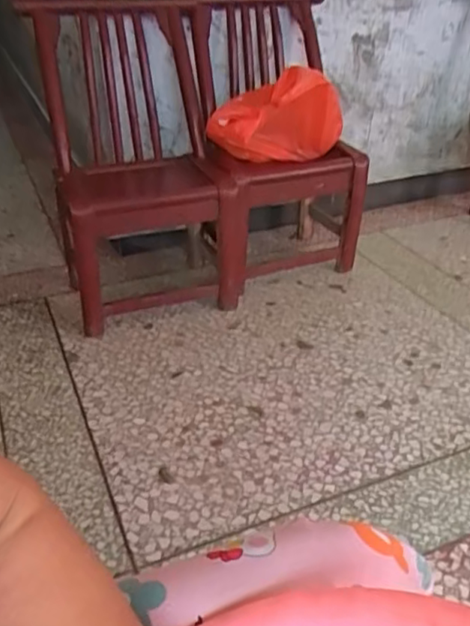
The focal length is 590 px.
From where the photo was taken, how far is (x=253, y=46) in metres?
1.50

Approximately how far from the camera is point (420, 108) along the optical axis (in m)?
2.16

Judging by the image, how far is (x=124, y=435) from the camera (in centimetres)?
110.6

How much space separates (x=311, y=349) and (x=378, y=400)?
0.718ft

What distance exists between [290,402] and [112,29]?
93.1 centimetres

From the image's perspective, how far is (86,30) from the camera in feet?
4.47

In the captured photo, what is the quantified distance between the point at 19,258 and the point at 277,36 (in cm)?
93.4

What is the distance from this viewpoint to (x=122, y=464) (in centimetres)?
105.2

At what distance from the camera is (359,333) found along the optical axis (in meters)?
1.42

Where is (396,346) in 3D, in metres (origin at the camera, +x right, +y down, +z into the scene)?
(0.380, 0.080, 1.382)

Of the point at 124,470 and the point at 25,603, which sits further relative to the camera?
the point at 124,470

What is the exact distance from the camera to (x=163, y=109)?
1.59m

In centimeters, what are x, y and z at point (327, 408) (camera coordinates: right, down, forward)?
(18.8, 19.4, 118.7)

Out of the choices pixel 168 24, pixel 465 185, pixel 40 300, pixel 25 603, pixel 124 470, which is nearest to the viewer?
pixel 25 603

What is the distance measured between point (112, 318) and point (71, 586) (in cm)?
115.9

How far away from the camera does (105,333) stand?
4.735 ft

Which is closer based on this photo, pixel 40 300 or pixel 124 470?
pixel 124 470

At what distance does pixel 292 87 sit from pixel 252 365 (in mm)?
656

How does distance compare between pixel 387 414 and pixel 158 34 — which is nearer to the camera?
pixel 387 414

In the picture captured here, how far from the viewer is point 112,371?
1.27 meters

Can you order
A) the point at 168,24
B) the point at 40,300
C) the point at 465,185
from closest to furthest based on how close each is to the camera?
the point at 168,24 < the point at 40,300 < the point at 465,185

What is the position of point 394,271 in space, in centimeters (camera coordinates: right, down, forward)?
(49.4, -12.7, 182.7)

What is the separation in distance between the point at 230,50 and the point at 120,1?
0.31 metres
